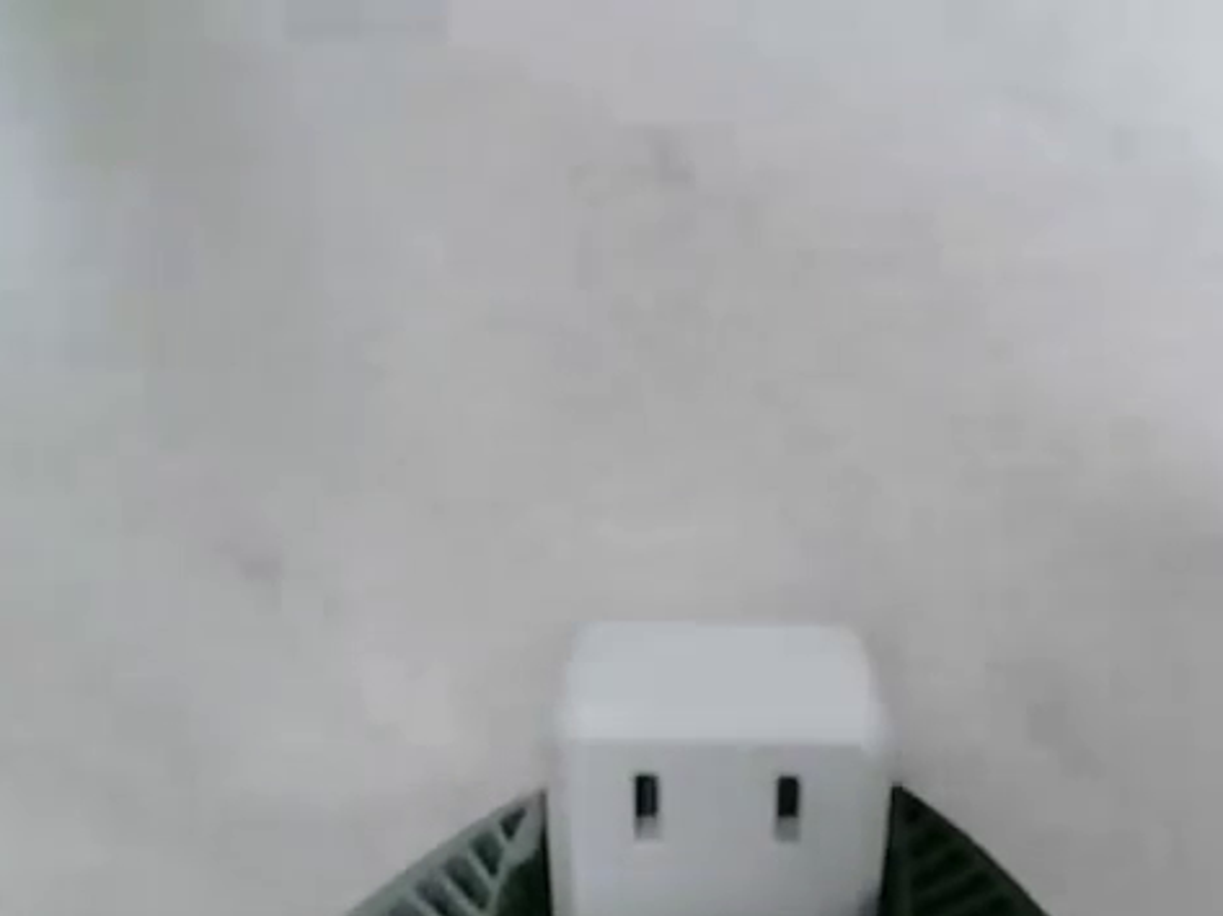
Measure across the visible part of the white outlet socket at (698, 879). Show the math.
Physical span ≈ 3.0 cm
Edges: (553, 876), (881, 883)
Span in pixels = √((881 − 553)² + (883 − 876)²) = 328 px
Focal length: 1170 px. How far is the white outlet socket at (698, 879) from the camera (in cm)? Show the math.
Depth = focal length × physical span / span in pixels = 1170 × 3.0 / 328 = 10.7 cm
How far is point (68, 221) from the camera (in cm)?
9.5
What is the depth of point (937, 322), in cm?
9.9
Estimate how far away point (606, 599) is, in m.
0.111
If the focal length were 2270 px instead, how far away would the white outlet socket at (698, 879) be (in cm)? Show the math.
Depth = focal length × physical span / span in pixels = 2270 × 3.0 / 328 = 20.8 cm
